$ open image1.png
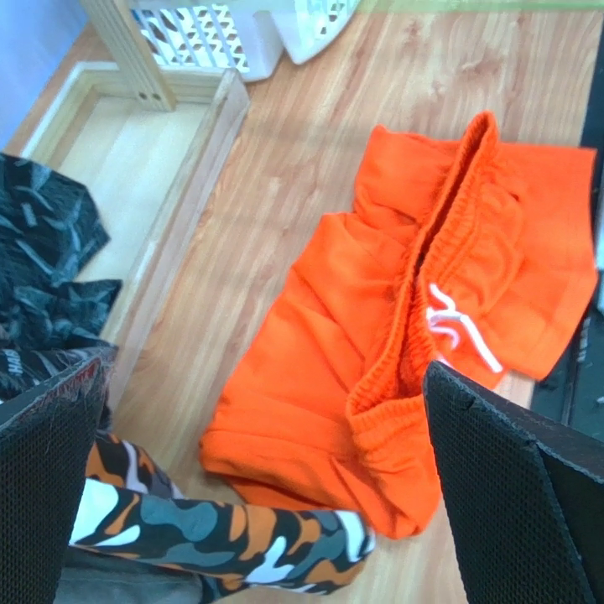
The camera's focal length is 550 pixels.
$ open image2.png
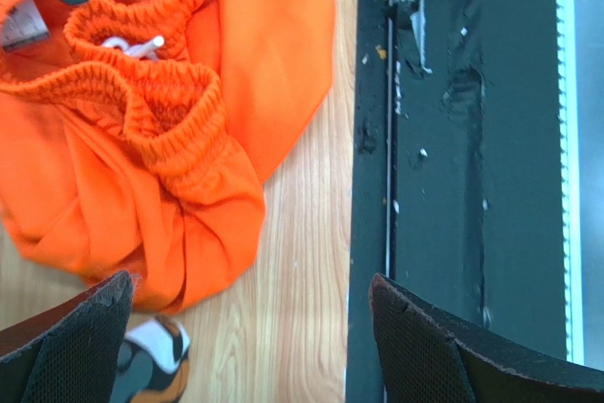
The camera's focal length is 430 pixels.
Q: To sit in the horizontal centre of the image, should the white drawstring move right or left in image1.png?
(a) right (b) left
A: (b)
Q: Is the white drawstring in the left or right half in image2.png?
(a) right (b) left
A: (b)
